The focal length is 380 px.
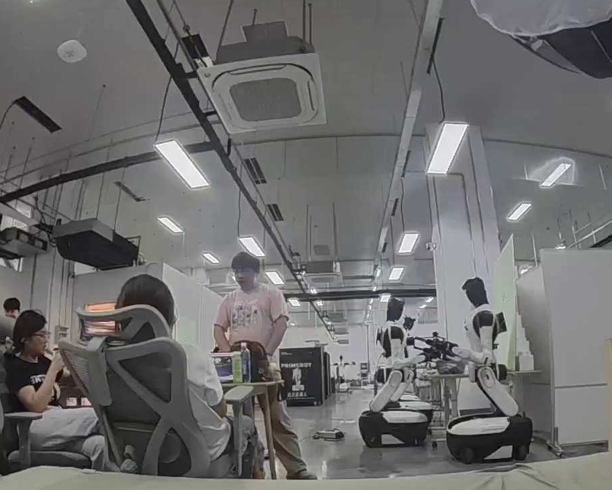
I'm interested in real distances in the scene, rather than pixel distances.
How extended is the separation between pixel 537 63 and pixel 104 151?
22.412ft

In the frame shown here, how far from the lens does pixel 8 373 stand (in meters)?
1.51

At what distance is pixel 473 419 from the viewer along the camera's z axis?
2.68 metres

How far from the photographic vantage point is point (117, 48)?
4513 mm

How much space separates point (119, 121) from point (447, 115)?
526.4 centimetres

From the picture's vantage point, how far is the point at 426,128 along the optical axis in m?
6.18

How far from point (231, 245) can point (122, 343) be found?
7.18m

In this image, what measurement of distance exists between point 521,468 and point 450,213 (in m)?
5.89

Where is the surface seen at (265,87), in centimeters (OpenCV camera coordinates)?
(-37.8, -146.0, 338.7)

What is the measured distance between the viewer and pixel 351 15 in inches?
171.94

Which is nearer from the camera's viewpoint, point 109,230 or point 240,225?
point 109,230

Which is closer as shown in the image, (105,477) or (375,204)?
(105,477)

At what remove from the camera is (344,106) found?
5.83 metres

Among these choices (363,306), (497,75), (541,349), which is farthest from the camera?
(363,306)

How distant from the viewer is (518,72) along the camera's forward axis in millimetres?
4923

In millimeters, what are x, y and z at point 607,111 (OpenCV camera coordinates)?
(4844, -2645, 4999)

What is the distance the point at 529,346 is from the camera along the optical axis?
3.23 meters

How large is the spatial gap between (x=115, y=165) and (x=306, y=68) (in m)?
3.43

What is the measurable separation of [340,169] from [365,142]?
0.77 meters

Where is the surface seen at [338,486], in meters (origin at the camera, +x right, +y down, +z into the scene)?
(0.077, 0.624, 0.851)

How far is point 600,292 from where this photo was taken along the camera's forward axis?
2.67 m

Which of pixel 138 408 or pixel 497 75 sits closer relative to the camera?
pixel 138 408

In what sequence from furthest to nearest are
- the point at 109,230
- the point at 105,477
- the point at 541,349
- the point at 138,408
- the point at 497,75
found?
1. the point at 109,230
2. the point at 497,75
3. the point at 541,349
4. the point at 138,408
5. the point at 105,477
